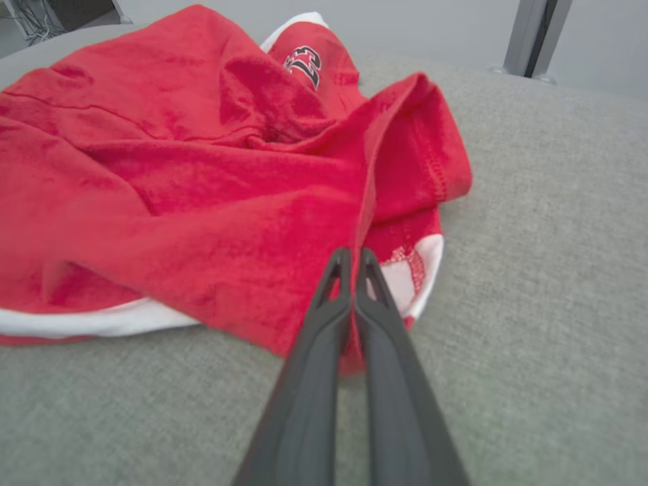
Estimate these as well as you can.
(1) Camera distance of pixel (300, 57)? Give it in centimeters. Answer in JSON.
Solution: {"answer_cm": 20.5}
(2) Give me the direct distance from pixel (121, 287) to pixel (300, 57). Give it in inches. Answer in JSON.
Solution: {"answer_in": 6.4}
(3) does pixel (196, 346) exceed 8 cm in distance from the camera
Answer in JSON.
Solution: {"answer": true}
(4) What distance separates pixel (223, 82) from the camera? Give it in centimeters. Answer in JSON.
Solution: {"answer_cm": 17.5}
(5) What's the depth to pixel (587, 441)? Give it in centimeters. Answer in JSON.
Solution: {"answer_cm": 9.0}
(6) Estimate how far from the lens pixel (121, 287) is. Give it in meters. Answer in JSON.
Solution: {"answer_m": 0.136}
